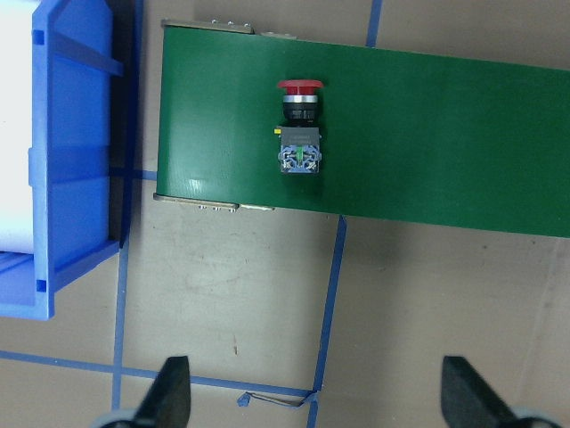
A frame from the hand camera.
(1) Gripper needs to go left or right to reach the long green conveyor belt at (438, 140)?
Solution: Right
(2) How much do I need to move up or down, in my own frame, to center the gripper on the long green conveyor belt?
Solution: 4.0 in up
(3) How far does the TCP still need to travel forward to reach the level of the long green conveyor belt?
Solution: 8.9 in
